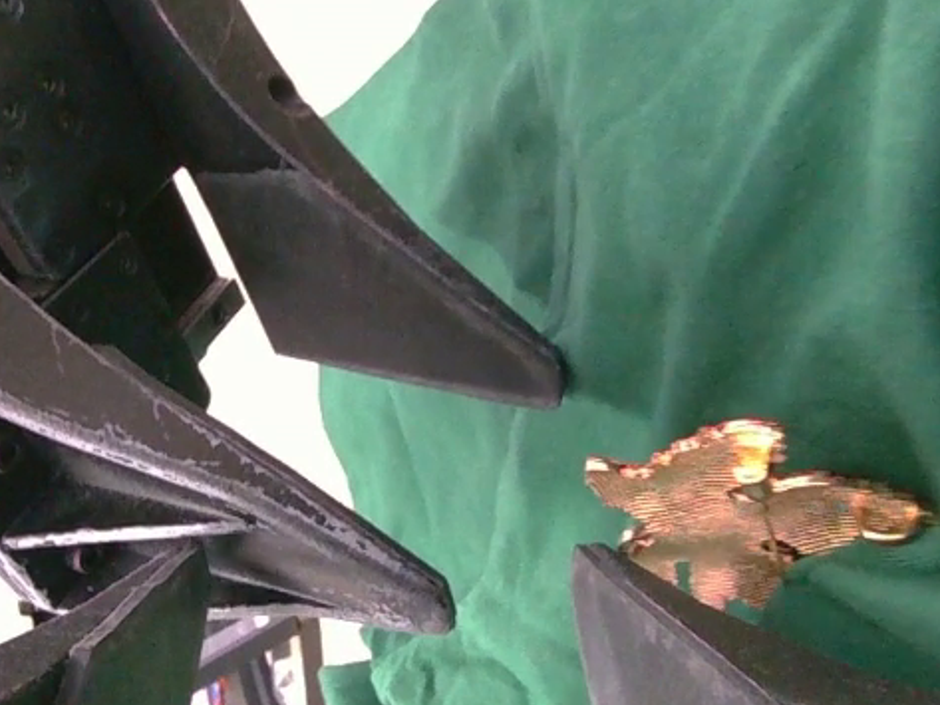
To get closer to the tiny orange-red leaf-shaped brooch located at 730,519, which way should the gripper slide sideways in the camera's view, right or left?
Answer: Right
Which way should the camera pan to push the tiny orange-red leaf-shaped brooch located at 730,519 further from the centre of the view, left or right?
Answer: Left
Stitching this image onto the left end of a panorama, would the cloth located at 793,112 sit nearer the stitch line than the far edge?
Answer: Yes
